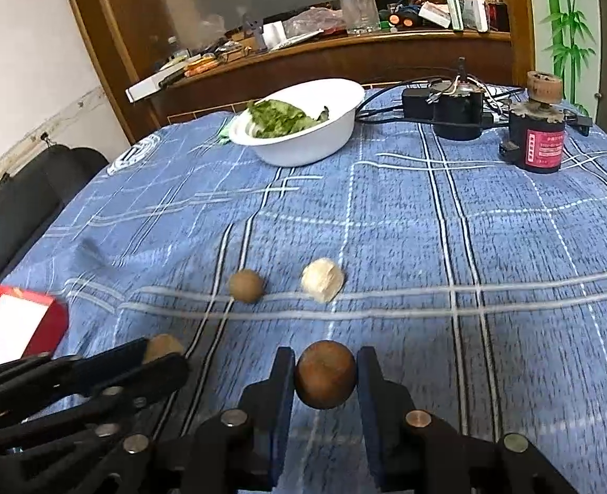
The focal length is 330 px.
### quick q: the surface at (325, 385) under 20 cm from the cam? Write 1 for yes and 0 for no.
1

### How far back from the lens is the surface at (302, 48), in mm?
588 mm.

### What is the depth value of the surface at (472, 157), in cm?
25.5 cm.

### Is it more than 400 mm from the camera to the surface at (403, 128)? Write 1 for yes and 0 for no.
0

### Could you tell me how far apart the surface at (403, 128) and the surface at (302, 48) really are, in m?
0.405 m.

